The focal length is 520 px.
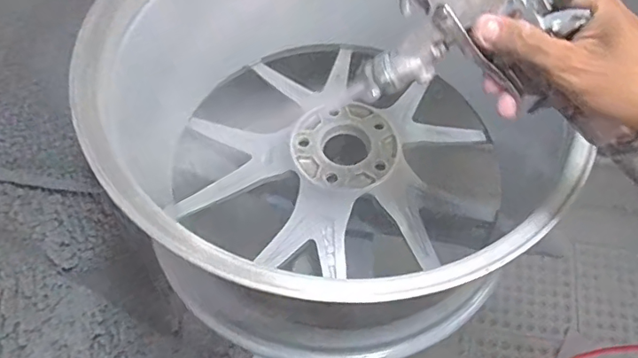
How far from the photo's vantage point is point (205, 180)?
834 millimetres

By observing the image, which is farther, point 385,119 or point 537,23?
point 385,119

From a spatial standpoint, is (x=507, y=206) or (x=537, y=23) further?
(x=507, y=206)

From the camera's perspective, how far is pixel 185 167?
822 mm

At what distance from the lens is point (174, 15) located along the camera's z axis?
72.4 cm

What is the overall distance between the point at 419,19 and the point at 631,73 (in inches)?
5.15

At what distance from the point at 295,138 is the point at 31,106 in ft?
1.203

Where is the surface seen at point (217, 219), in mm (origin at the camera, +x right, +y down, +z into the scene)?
(-234, 95, 1311)

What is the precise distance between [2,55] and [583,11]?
0.710 metres

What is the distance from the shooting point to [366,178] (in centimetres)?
68.1

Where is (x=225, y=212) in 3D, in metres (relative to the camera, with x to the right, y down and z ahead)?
(-0.217, 0.078, 1.317)

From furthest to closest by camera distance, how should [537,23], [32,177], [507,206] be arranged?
1. [32,177]
2. [507,206]
3. [537,23]

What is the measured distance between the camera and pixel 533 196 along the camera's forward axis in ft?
2.299

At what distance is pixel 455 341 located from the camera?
1.352 metres

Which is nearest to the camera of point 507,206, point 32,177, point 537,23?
point 537,23

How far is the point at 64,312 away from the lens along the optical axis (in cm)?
87.3

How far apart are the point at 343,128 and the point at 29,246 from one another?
473 millimetres

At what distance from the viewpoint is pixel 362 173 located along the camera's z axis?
2.240 ft

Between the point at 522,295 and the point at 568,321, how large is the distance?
0.145 metres

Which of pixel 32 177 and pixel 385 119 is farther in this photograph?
pixel 32 177

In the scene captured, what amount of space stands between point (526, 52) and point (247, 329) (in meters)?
0.491

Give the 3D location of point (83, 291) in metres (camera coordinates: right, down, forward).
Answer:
(-0.374, 0.181, 0.927)

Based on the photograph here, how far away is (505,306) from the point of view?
4.605ft
